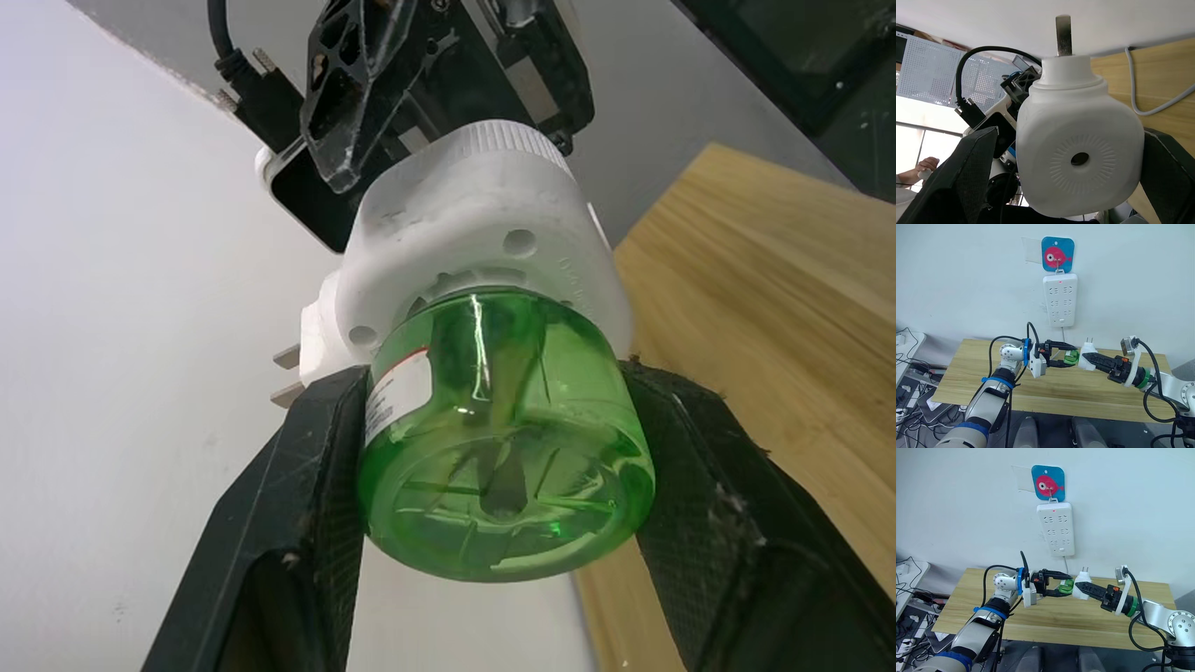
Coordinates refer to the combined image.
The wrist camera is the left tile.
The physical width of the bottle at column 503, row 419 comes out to 3.7 cm.
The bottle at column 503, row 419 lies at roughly 6.9 cm from the camera.
